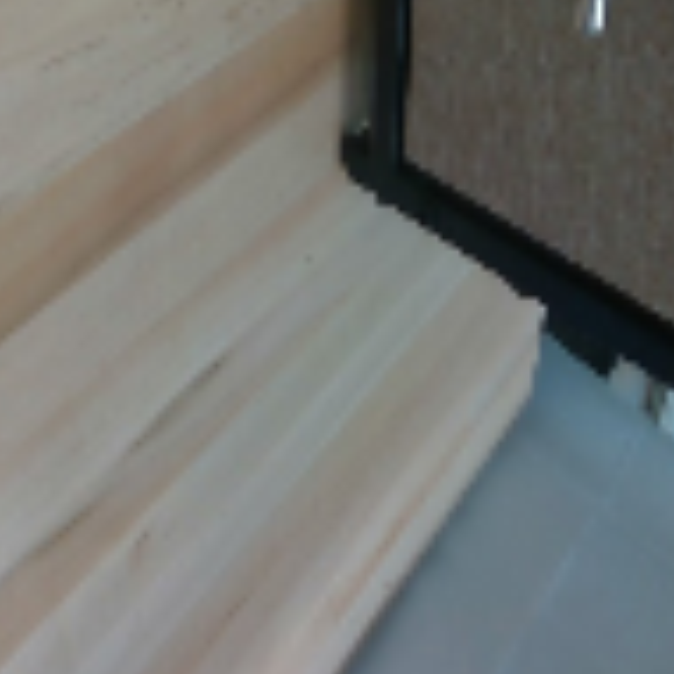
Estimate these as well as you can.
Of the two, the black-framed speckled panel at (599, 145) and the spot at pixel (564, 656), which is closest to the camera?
the black-framed speckled panel at (599, 145)
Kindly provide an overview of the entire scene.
Light wood-grained surfaces run diagonally across the left and centre of the view. A brownish speckled panel with a dark frame occupies the upper right, and a grey-blue surface with faint lines lies at the lower right. The image is soft and lacks fine detail.
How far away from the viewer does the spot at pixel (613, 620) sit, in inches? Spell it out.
twenty-eight inches
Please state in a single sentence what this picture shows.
The picture is a blurry close view of pale, wood-grained surfaces beside a black-edged, brownish speckled panel, with a grey-blue tiled surface at the lower right.
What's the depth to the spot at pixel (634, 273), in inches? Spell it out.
fourteen inches
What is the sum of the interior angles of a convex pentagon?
The interior angles of a convex pentagon sum to 540 degrees.
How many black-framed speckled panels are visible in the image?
One black-framed speckled panel is visible.
